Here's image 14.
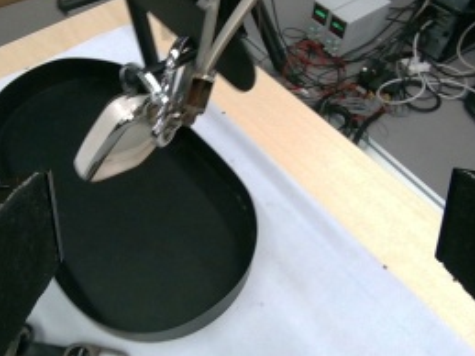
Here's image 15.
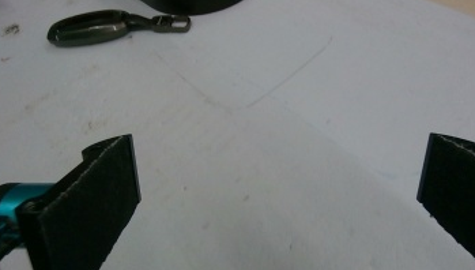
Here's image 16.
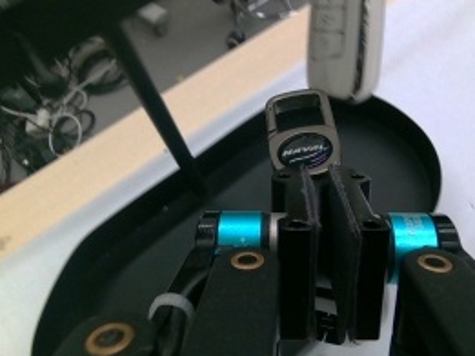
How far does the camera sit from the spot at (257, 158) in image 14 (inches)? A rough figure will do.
14 inches

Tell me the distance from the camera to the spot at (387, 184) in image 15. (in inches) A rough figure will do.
8 inches

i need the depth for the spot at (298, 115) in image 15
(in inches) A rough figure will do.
9 inches

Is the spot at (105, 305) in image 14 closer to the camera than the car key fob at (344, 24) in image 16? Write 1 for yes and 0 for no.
0

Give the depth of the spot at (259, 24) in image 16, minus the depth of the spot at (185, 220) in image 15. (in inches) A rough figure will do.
46 inches

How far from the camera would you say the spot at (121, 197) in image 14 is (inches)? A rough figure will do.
13 inches

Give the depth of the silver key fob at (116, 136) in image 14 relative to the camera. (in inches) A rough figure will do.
6 inches

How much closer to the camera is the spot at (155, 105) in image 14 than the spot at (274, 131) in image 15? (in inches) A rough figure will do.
3 inches

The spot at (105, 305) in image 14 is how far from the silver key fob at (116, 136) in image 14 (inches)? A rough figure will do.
6 inches

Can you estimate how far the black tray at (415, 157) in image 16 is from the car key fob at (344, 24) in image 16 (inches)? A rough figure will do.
6 inches

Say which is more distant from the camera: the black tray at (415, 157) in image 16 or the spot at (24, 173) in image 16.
The spot at (24, 173) in image 16

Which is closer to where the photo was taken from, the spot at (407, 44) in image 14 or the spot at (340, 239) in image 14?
The spot at (340, 239) in image 14

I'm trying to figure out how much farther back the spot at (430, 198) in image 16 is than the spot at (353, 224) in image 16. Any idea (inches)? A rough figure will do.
7 inches

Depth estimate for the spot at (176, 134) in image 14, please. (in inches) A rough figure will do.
14 inches

